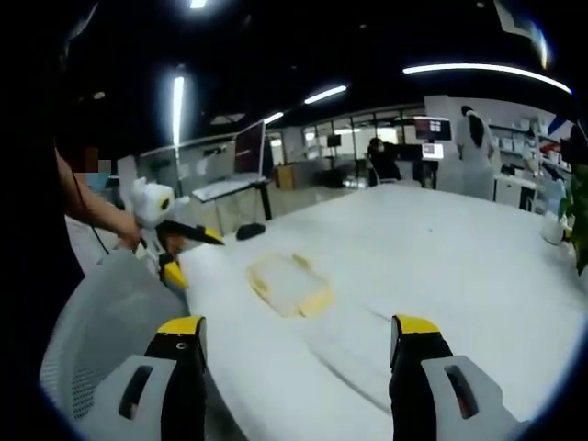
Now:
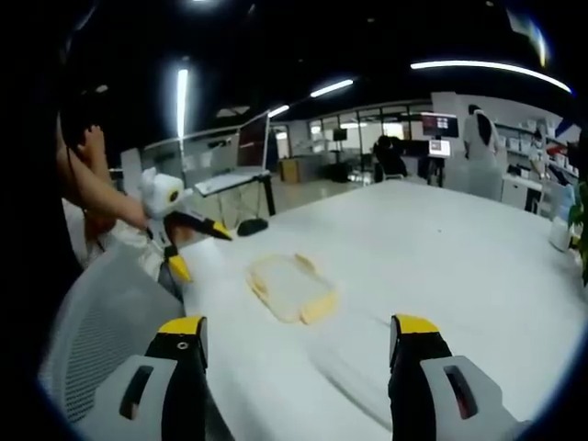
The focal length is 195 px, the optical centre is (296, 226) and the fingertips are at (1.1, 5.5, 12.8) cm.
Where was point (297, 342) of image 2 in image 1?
[296, 334]
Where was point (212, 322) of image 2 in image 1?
[211, 322]
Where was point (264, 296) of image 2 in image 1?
[264, 293]
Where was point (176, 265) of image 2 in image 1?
[172, 271]
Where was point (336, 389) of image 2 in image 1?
[336, 376]
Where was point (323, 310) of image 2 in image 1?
[320, 304]
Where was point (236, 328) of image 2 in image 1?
[238, 323]
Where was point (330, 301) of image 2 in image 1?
[327, 296]
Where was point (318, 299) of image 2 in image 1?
[315, 295]
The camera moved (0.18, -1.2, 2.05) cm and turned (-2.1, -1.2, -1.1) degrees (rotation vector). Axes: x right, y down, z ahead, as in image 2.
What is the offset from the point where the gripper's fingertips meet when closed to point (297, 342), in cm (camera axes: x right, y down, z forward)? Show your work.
Same point in image 1: (296, 334)
Lens distortion: too large to triangulate
Estimated depth ≈ 22.1 cm
Right of the camera ≈ 0.0 cm
Down from the camera ≈ 15.0 cm
Offset = (right, down, depth) - fingertips = (0.0, 15.0, 22.1) - (1.1, 5.5, 12.8) = (-1.1, 9.5, 9.3) cm
Would closing now pinch that exact spot? no
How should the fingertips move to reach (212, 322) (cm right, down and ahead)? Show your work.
Same point in image 1: (211, 322)
Lens distortion: too large to triangulate
Estimated depth ≈ 25.9 cm
Right of the camera ≈ -13.2 cm
Down from the camera ≈ 15.1 cm
Offset = (right, down, depth) - fingertips = (-13.2, 15.1, 25.9) - (1.1, 5.5, 12.8) = (-14.3, 9.6, 13.1) cm
Would closing now pinch that exact spot? no
